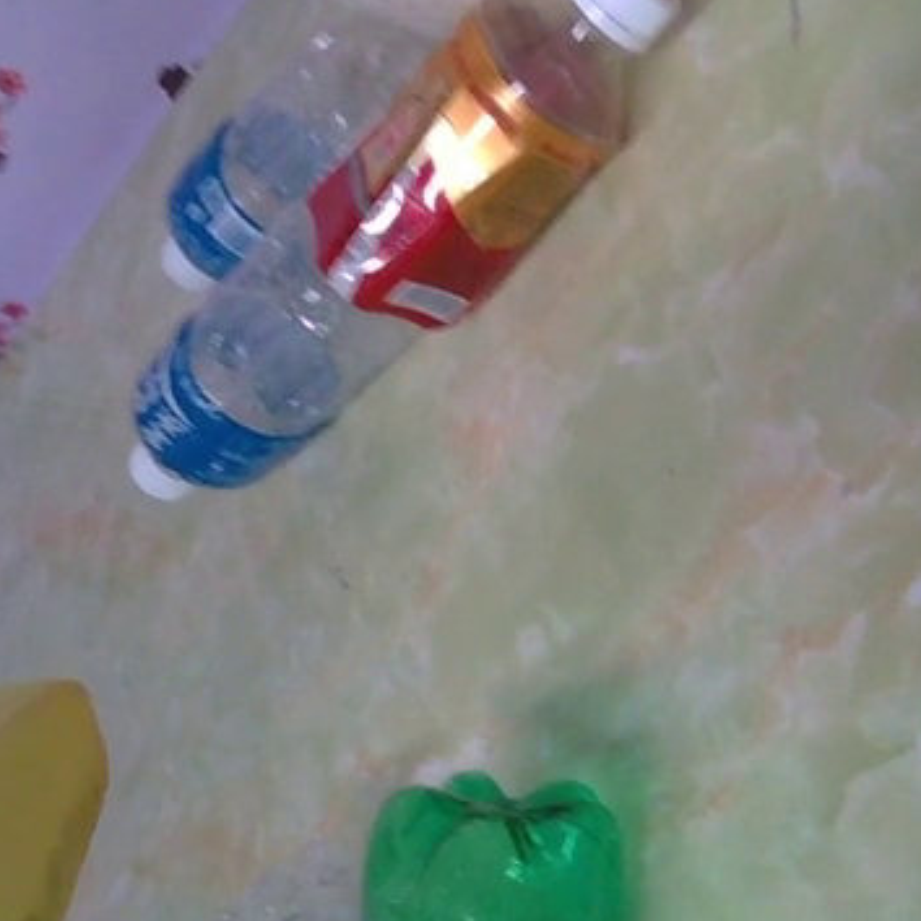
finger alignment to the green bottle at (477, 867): left by 2.6 cm, then down by 13.3 cm
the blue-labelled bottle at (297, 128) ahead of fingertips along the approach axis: 28.9 cm
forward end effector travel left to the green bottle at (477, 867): 8.5 cm
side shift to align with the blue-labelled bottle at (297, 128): left by 10.5 cm
